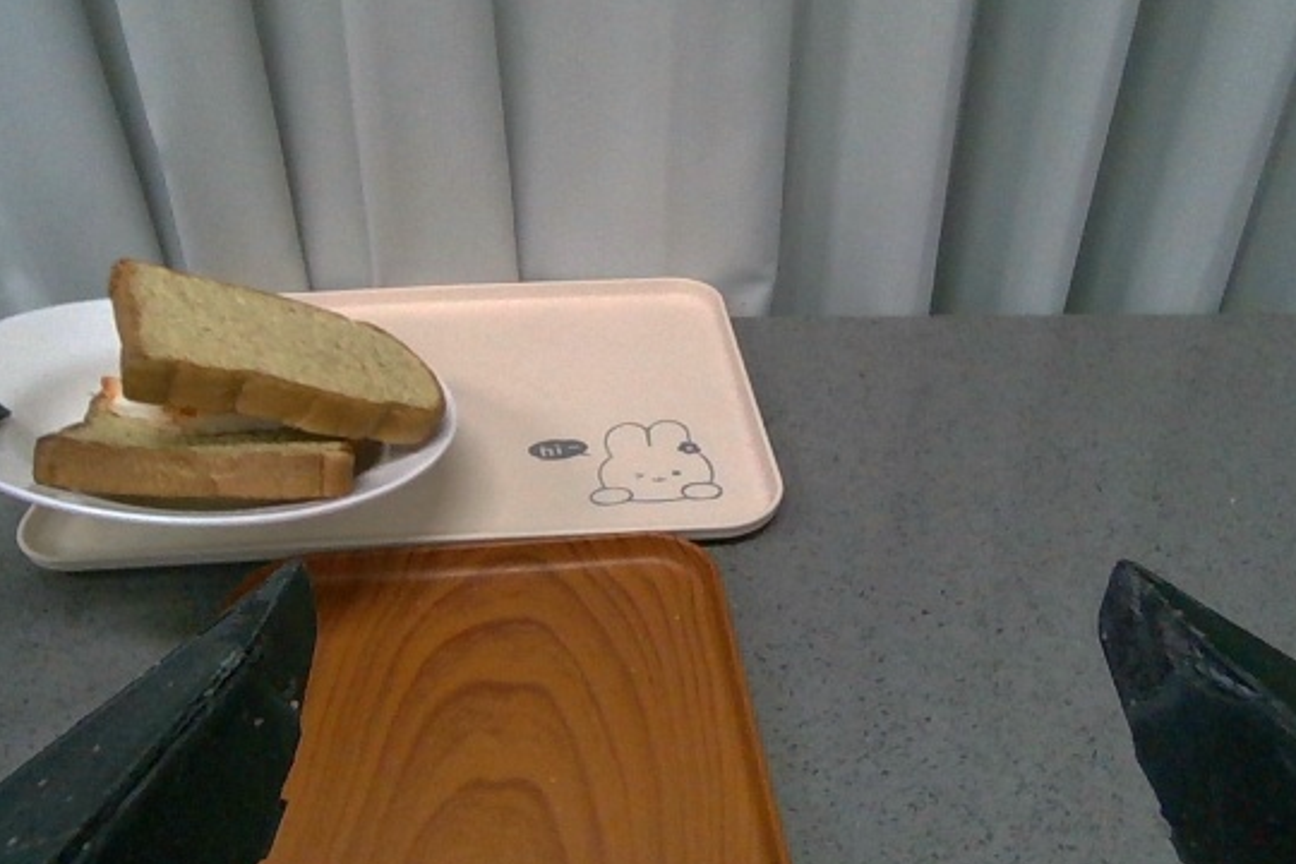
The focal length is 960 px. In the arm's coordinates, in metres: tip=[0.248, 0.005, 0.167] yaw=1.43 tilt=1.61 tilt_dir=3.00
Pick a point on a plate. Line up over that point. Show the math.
Plate: at (25, 373)
Where the gripper would land: below the image
Gap right in the image ≈ -0.281 m
Gap up in the image ≈ 0.305 m
Image right, in the arm's axes = (cos(yaw), sin(yaw)) = (cos(1.43), sin(1.43)) = (0.140, 0.990)
Image up, in the arm's axes = (-sin(yaw), cos(yaw)) = (-0.990, 0.140)
Move = gap right × image right + gap up × image up = -0.281 × (0.140, 0.990) + 0.305 × (-0.990, 0.140) = (-0.341, -0.235) m
Target = tip + move = (0.248, 0.005) + (-0.341, -0.235) = (-0.093, -0.230) m
Distance to move = √((-0.341)² + (-0.235)²) = 0.414 m
Lined up already (within 0.02 m)? 0.414 ≥ 0.02, so no
